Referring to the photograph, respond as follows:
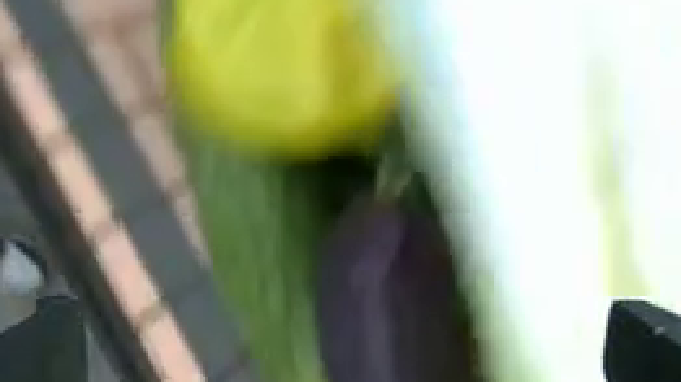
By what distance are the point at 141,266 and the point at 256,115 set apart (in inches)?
5.69

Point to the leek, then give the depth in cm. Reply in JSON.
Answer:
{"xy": [547, 53], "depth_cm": 12.6}

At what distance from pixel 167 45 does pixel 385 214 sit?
69mm

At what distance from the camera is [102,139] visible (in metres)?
0.324

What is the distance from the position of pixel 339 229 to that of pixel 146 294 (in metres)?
0.153

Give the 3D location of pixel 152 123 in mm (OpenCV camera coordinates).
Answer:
(-72, -26, 317)

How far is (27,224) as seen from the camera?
34.0cm

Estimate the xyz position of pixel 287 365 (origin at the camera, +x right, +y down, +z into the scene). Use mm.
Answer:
(-16, 50, 244)

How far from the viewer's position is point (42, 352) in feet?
0.285

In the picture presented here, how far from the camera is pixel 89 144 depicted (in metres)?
0.326

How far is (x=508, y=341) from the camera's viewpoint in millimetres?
145

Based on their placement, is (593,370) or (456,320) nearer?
(593,370)

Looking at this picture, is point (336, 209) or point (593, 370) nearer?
point (593, 370)

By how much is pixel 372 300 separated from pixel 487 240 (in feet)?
0.194

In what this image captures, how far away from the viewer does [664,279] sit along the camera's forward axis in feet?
0.439

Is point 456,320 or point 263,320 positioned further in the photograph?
point 263,320

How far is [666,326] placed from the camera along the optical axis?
0.099 metres

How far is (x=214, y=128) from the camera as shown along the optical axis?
218 millimetres
